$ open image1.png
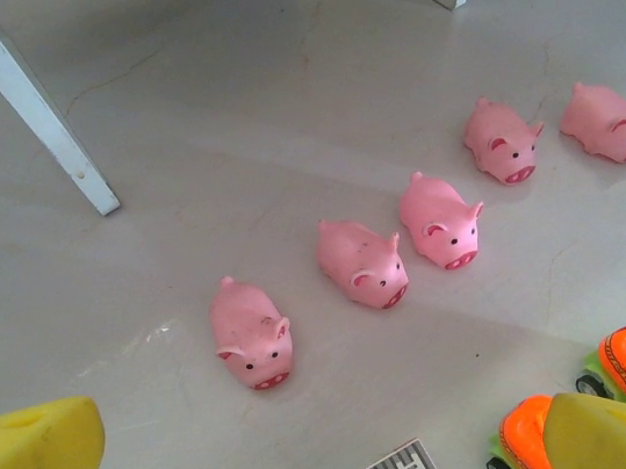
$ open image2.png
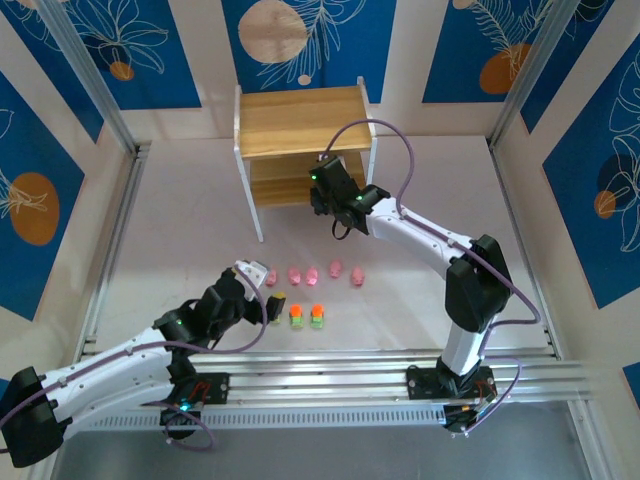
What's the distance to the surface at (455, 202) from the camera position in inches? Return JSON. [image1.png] {"answer_in": 8.6}
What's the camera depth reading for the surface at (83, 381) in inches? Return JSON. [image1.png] {"answer_in": 8.2}
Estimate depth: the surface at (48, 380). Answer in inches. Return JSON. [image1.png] {"answer_in": 8.2}
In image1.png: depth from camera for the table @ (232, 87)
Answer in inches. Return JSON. {"answer_in": 12.1}
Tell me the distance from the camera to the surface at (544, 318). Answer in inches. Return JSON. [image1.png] {"answer_in": 8.3}
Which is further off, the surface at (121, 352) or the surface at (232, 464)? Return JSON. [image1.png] {"answer": "surface at (121, 352)"}
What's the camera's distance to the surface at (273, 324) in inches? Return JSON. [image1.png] {"answer_in": 7.6}
